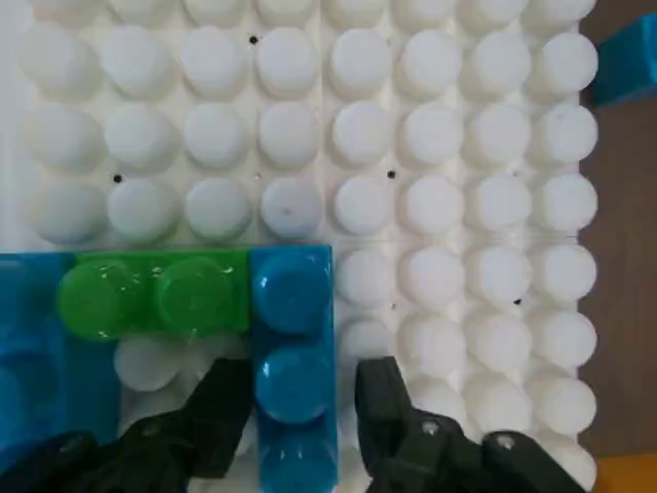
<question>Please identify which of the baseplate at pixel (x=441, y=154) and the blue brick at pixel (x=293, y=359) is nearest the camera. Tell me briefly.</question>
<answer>The closer one is the blue brick.</answer>
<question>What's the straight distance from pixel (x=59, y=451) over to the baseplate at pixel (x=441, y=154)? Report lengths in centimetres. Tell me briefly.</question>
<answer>Just about 16.5 centimeters.</answer>
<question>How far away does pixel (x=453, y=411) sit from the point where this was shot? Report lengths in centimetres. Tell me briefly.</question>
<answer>Maybe 18.0 centimeters.</answer>
